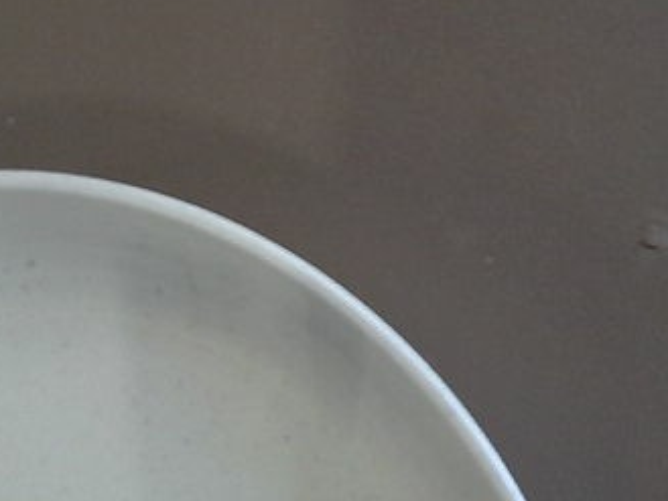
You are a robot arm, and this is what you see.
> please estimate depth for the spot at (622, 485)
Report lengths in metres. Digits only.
0.162
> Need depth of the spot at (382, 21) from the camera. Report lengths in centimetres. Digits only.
16.8
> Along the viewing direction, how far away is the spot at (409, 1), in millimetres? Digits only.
167
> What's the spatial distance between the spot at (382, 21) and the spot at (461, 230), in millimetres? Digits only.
41
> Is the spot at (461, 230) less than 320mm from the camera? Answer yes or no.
Yes
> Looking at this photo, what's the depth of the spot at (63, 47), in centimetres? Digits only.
18.5
